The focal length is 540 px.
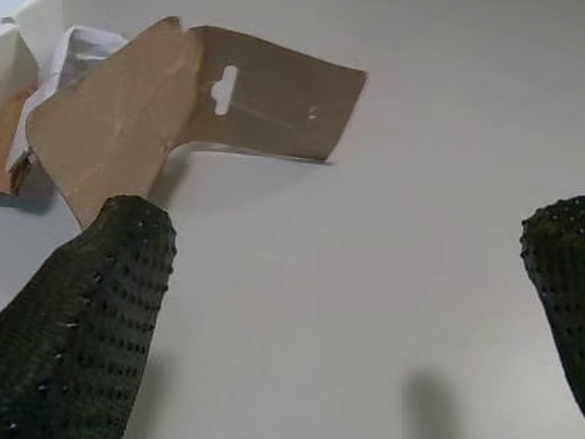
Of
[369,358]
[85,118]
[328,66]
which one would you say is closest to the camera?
[85,118]

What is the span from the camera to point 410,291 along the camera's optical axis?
0.187 metres

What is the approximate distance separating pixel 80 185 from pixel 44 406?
0.262ft

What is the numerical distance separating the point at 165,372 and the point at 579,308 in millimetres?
107

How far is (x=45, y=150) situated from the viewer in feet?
0.401

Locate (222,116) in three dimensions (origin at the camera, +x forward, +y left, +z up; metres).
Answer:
(0.225, 0.030, 0.044)

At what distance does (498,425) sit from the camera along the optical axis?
0.152m

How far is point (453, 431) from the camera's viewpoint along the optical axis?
148 millimetres

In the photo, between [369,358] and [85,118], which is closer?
[85,118]

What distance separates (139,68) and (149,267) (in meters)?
0.092

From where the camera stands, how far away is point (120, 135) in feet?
0.491

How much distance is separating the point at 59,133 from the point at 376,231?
0.404ft

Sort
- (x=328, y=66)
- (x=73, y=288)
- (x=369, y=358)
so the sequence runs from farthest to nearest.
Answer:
(x=328, y=66) → (x=369, y=358) → (x=73, y=288)

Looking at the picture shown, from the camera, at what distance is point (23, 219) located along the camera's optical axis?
187mm

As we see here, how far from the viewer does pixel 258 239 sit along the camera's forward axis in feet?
0.646

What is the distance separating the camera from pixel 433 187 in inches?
9.45

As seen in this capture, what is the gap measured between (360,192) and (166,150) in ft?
0.283

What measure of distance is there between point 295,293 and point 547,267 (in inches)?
3.82

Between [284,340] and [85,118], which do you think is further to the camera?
[284,340]

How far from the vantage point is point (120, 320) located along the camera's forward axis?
77 millimetres

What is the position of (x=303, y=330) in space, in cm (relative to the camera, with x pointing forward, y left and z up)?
(16.7, -0.3, -3.4)

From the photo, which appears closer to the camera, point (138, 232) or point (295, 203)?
point (138, 232)

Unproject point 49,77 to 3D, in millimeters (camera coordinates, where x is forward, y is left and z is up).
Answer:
(187, 85, 50)
